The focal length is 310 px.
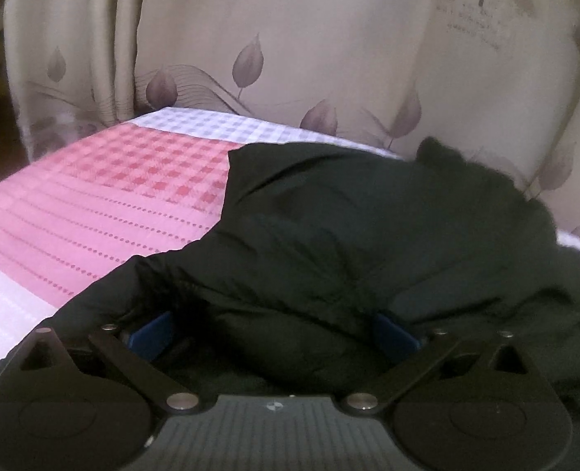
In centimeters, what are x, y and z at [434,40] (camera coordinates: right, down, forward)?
(17.9, -23.8, 28.8)

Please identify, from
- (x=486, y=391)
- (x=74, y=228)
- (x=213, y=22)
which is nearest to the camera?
(x=486, y=391)

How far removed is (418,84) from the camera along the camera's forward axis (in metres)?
0.340

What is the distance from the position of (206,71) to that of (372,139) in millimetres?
298

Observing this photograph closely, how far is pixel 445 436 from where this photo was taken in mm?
45

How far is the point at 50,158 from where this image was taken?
0.283 metres

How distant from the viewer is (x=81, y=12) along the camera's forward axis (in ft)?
1.369

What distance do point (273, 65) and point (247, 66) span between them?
0.145ft

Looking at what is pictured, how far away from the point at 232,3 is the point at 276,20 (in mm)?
77

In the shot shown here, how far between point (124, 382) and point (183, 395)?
19 mm

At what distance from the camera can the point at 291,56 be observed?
41.0 cm

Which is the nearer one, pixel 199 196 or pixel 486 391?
pixel 486 391

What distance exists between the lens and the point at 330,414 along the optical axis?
2.20 inches

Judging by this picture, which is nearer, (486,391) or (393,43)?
(486,391)

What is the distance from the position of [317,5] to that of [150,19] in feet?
0.852

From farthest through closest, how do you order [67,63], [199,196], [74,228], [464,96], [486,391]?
[67,63]
[464,96]
[199,196]
[74,228]
[486,391]

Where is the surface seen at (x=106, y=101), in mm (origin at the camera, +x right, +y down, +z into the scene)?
(-327, -244, 441)

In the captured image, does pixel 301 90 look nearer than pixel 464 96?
No

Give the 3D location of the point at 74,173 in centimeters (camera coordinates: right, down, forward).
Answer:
(-23.0, -6.8, 26.5)

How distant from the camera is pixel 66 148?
307mm

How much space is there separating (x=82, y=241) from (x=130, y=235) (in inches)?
1.57

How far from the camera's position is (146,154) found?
32.5 cm

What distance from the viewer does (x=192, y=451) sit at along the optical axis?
0.143 ft
